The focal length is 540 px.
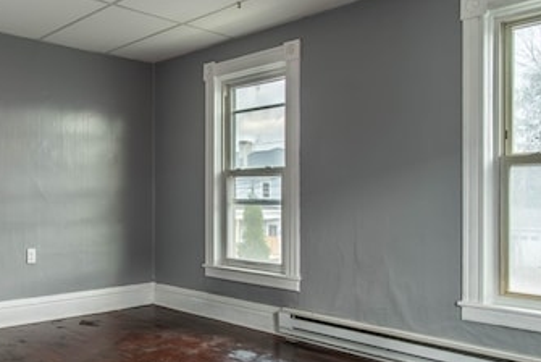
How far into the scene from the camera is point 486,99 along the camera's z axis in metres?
3.43

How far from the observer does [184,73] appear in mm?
5339

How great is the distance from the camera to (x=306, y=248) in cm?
432

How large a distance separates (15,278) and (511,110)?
157 inches

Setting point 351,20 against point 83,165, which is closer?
point 351,20

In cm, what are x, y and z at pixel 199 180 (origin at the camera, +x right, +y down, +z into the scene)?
(-70, -1, 517)

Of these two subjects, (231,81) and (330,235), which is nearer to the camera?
(330,235)

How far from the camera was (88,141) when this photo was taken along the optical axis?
16.5 feet

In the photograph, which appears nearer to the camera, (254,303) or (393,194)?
(393,194)

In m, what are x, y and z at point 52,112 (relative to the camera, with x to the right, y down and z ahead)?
(-2.01, -0.64, 4.77)

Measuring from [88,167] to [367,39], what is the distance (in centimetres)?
278

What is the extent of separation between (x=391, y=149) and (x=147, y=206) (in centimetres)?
276

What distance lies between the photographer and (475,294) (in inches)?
135

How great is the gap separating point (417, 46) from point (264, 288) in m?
2.22

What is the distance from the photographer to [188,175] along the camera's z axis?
5.28 meters

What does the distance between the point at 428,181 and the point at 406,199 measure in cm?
20

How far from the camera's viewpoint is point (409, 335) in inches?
144

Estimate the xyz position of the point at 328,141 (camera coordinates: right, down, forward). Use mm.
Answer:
(422, -297, 4208)

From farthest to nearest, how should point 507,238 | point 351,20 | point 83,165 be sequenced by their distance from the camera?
point 83,165 > point 351,20 > point 507,238

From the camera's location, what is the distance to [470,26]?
349 centimetres

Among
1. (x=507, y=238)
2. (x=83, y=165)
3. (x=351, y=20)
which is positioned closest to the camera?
(x=507, y=238)

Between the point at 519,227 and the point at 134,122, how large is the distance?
363cm

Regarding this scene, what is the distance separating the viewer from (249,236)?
4857mm
